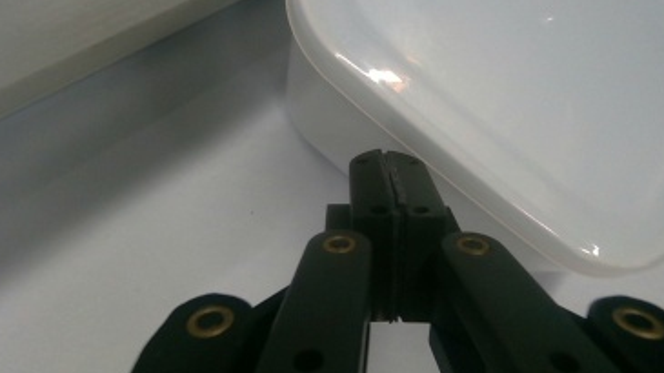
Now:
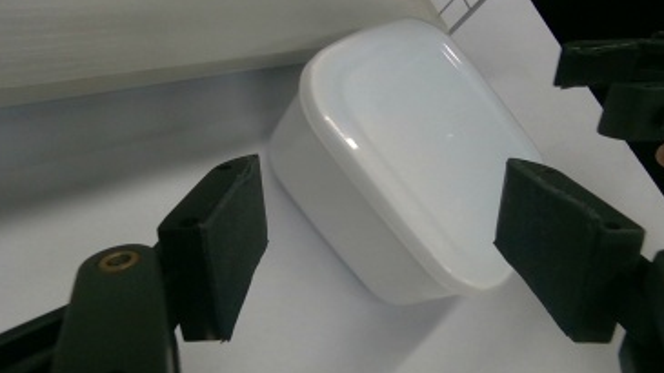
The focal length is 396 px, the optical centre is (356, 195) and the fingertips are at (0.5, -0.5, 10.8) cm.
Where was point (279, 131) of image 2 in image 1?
[291, 80]
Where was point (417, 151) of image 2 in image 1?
[496, 62]
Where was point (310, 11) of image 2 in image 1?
out of view
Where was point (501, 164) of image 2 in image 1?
[647, 46]
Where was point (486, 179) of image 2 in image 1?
[626, 73]
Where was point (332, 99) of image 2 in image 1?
[339, 19]
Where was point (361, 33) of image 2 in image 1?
out of view
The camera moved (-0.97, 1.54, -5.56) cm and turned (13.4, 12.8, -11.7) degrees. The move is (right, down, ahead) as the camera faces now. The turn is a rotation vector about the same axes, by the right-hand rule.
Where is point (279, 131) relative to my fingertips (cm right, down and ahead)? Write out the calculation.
Same point in image 1: (291, 80)
Lens distortion: small
Corrected for the turn = (291, 80) rotated by (-13.4, -12.8, 11.7) degrees = (217, 152)
Shift in x = 217 - 279 = -62 px
Pixels from centre = 217 - 356 = -139 px
Depth = (focal length · move right - pixels from centre · move ahead) / shift = (396 · (-0.97) - (-139) · (-5.56)) / (-62) = (-384.12 - 772.84) / (-62) = -1156.96 / (-62) = 18.7 cm
Right of the camera = (x - centre x) · depth / focal length = (279 - 356) · 18.7 / 396 = -3.6 cm
Down from the camera = (y - centre y) · depth / focal length = (131 - 195) · 18.7 / 396 = -3.0 cm
Offset = (right, down, depth) - fingertips = (-3.6, -3.0, 18.7) - (0.5, -0.5, 10.8) = (-4.1, -2.5, 7.9) cm
Between the fingers? no
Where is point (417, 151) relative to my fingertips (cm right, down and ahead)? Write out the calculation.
Same point in image 1: (496, 62)
Lens distortion: small
Corrected for the turn = (496, 62) rotated by (-13.4, -12.8, 11.7) degrees = (411, 183)
Shift in y = 183 - 151 = 32 px
Pixels from centre = 183 - 195 = -12 px
Depth = (focal length · move down - pixels from centre · move ahead) / shift = (396 · 1.54 - (-12) · (-5.56)) / 32 = (609.84 - 66.72) / 32 = 543.12 / 32 = 17.0 cm
Right of the camera = (x - centre x) · depth / focal length = (417 - 356) · 17.0 / 396 = 2.6 cm
Down from the camera = (y - centre y) · depth / focal length = (151 - 195) · 17.0 / 396 = -1.9 cm
Offset = (right, down, depth) - fingertips = (2.6, -1.9, 17.0) - (0.5, -0.5, 10.8) = (2.1, -1.4, 6.2) cm
Between the fingers? no
